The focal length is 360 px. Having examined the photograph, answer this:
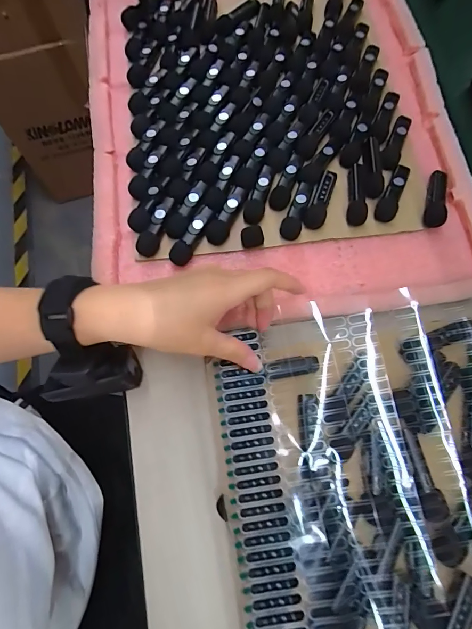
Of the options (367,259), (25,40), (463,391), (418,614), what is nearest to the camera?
(418,614)

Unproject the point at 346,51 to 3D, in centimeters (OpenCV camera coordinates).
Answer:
(12.5, -29.7, 40.1)

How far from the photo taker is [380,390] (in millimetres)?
270

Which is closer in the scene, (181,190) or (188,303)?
(188,303)

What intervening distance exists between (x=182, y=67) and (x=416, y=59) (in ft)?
0.87

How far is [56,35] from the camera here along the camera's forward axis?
2.600 ft

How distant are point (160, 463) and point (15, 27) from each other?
3.141ft

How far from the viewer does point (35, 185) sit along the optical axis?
3.966 feet

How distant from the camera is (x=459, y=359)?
0.924 feet

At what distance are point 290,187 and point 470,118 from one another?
25.6 cm

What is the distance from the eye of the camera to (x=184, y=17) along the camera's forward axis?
16.36 inches

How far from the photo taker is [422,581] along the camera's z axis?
235 millimetres

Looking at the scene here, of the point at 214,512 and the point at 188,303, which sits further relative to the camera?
the point at 214,512

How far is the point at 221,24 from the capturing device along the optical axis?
1.358 ft

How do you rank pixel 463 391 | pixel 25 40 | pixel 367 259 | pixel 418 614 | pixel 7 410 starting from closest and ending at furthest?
pixel 418 614
pixel 463 391
pixel 367 259
pixel 7 410
pixel 25 40

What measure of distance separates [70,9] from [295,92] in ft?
2.25

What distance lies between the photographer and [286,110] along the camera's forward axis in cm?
37.5

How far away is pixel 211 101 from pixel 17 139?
0.91 m

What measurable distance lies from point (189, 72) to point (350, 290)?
0.981 ft

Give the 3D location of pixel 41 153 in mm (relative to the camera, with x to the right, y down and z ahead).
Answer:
(-575, -478, 1054)

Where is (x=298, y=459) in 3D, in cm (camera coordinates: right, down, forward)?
(4.6, 10.7, 26.3)

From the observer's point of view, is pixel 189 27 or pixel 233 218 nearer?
pixel 233 218

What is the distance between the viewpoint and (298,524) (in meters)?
0.25
